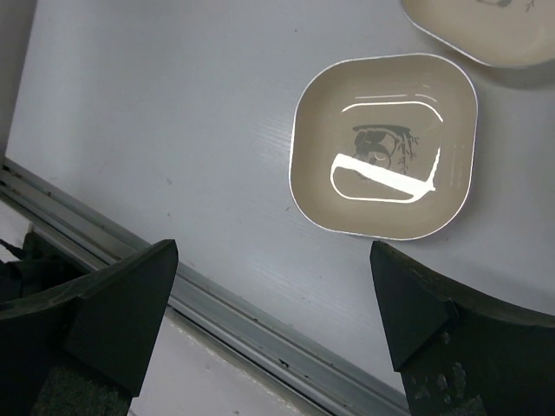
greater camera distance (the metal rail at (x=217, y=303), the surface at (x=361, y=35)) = metal rail at (x=217, y=303)
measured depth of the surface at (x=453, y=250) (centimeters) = 27.1
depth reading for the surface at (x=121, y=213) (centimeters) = 45.2
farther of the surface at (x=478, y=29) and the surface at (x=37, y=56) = surface at (x=37, y=56)
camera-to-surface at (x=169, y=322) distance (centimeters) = 40.0
